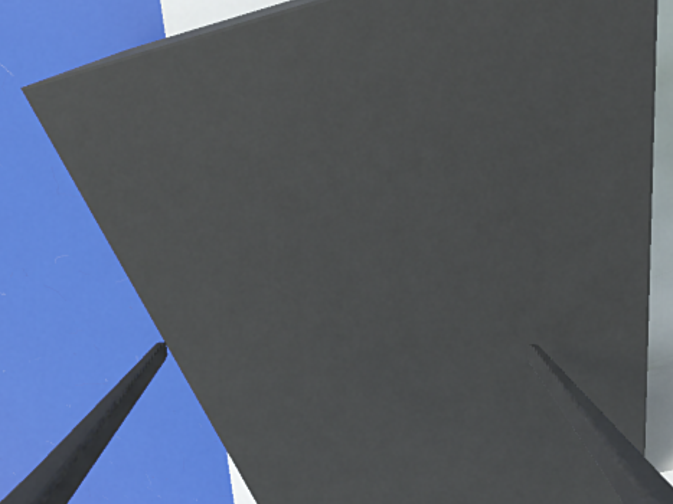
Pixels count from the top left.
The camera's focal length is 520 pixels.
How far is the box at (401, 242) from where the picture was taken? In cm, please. 15 centimetres from the camera.
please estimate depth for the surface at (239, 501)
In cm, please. It's roughly 36 centimetres from the lens.
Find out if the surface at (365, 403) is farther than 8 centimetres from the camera yes
